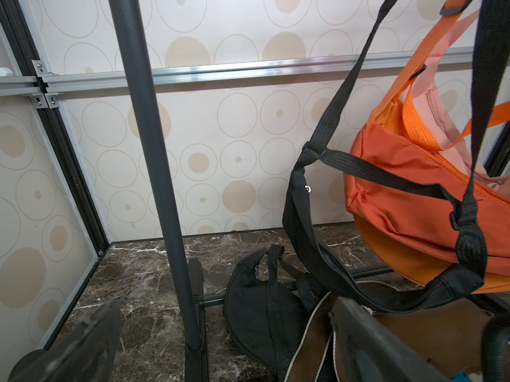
how far ahead along the gripper direction is the black strap at <459, 280>
In cm, please. No need to be exact. Reply in plain English. It's 11 cm.
